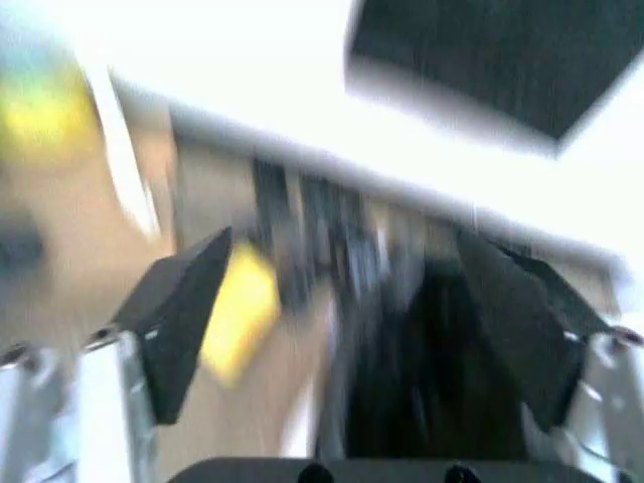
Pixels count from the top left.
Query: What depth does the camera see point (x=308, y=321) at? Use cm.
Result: 47.1 centimetres
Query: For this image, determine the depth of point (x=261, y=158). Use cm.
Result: 53.4 centimetres
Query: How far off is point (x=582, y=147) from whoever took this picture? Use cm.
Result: 48.6 centimetres
